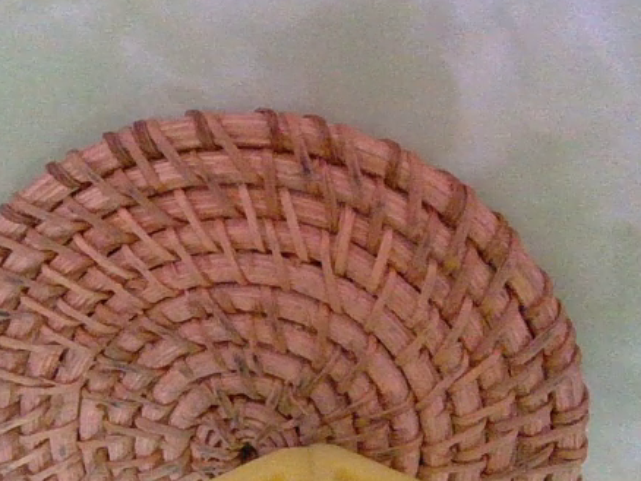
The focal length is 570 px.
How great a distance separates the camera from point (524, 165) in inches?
3.27

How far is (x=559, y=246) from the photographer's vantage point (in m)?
0.09

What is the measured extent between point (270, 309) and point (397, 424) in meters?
0.03

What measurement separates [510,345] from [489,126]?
0.104 feet

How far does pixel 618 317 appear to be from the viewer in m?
0.09

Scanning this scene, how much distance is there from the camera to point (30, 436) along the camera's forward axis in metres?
0.09

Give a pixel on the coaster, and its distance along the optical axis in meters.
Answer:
(267,322), 0.085 meters

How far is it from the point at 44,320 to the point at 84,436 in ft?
0.07

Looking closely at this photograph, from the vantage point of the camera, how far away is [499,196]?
8.5 cm

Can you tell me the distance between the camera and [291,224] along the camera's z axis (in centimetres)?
8.0

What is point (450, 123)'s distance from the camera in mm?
82

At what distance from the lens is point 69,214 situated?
0.268ft

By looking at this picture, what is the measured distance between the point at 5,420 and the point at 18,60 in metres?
0.06

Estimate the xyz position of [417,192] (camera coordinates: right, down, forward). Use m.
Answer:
(0.013, -0.007, 0.079)

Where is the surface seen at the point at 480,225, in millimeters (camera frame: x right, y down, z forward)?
(22, -2, 80)
